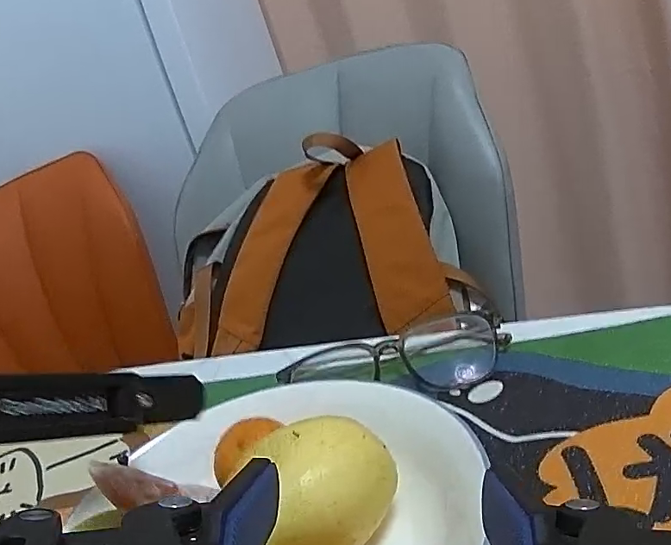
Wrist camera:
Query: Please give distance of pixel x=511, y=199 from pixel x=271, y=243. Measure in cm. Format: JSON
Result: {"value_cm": 26.9}
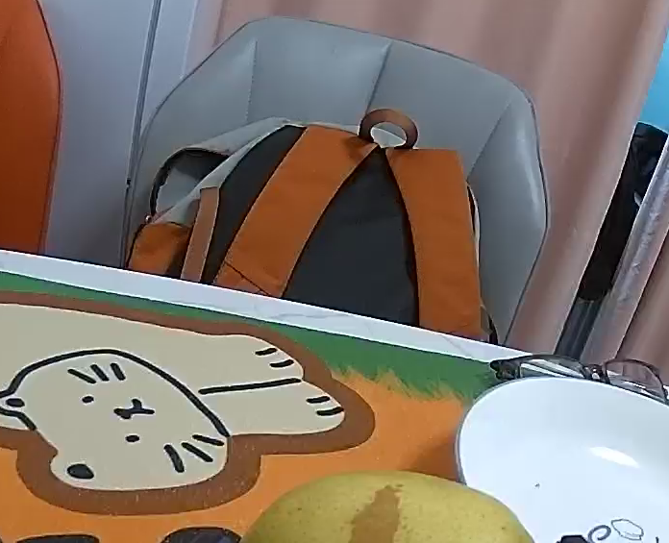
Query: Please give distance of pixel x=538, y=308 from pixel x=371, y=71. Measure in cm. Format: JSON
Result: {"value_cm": 96.2}
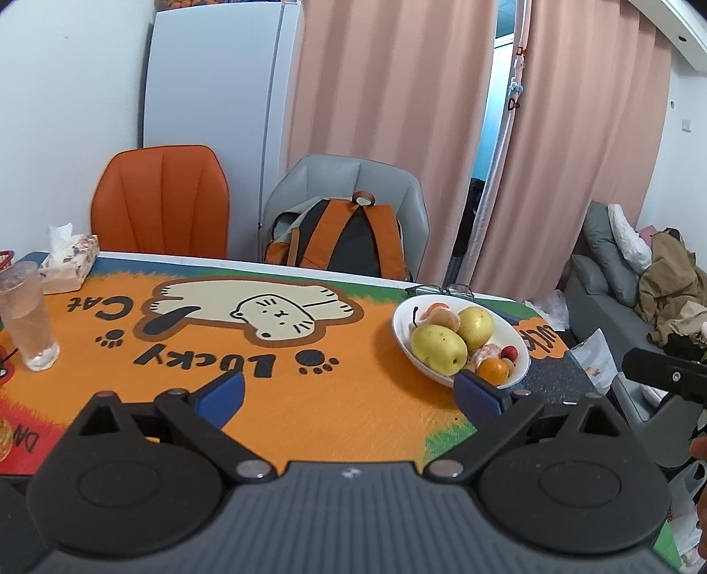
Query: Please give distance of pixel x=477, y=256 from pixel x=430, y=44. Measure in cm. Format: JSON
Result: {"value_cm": 117.0}
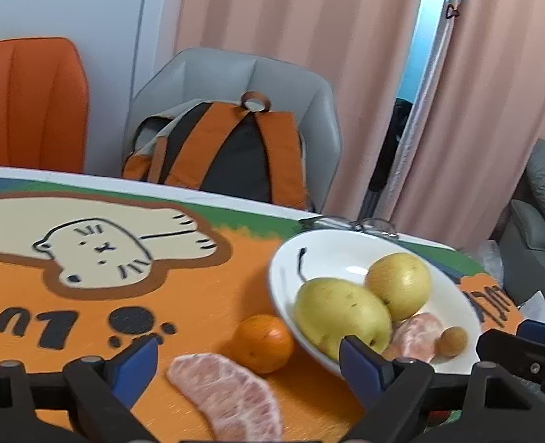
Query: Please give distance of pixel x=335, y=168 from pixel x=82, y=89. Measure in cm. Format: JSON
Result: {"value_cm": 65.1}
